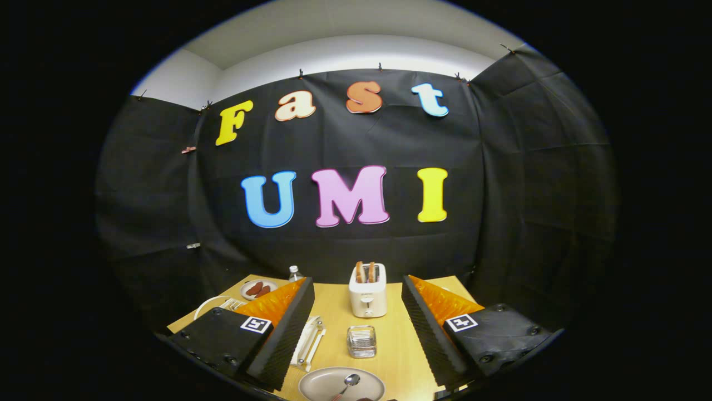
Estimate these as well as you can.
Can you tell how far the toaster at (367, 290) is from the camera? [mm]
About 507 mm.
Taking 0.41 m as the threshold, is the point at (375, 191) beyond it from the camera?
yes
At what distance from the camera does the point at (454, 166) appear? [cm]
It's roughly 83.2 cm from the lens.
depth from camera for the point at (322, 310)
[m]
0.587 m or so.
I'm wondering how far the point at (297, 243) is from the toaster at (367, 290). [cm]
Straight line: 49.1 cm.
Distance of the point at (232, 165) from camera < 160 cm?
yes
